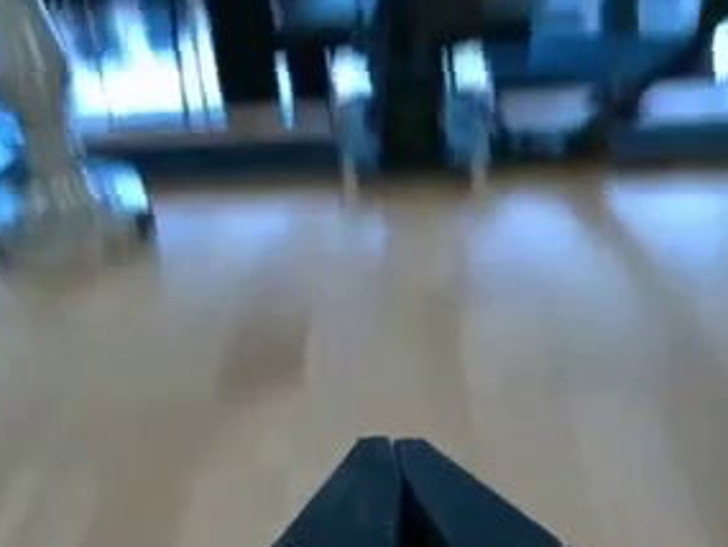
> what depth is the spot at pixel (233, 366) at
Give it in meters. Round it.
approx. 0.48 meters
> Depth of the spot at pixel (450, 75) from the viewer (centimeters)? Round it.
approx. 70 centimeters
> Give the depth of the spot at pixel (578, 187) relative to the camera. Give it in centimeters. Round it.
approx. 69 centimeters
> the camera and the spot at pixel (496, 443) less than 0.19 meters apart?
no
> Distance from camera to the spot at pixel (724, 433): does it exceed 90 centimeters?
no
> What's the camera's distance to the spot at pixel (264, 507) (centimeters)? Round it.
approx. 38 centimeters
